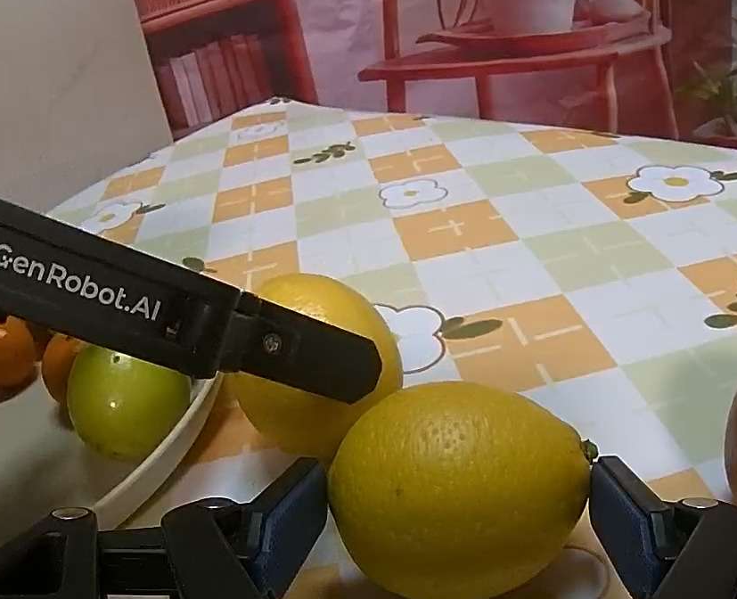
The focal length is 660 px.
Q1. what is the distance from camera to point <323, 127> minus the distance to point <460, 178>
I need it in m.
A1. 0.153

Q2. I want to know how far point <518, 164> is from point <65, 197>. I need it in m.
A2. 1.090

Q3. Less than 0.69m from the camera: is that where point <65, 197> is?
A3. no

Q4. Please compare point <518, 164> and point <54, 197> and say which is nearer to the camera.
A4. point <518, 164>

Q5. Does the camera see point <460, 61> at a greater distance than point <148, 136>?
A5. no

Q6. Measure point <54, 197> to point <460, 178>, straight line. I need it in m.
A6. 1.085

